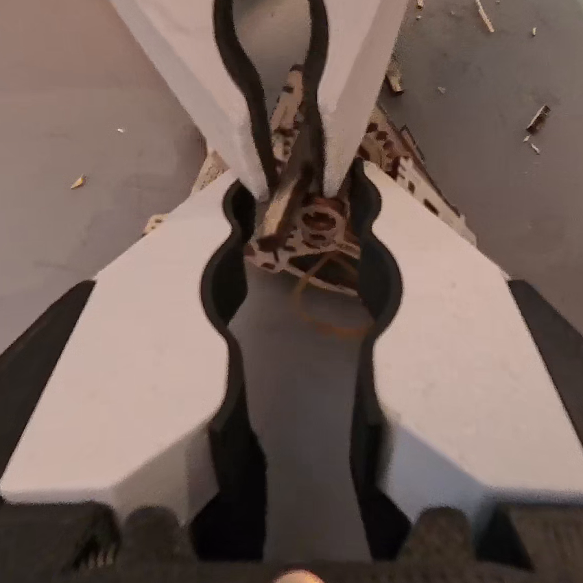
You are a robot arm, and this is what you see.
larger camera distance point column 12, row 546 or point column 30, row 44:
point column 30, row 44
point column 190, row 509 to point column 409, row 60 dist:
221mm
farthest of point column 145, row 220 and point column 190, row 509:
point column 145, row 220
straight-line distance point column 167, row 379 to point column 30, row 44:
165mm
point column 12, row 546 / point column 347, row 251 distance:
105mm
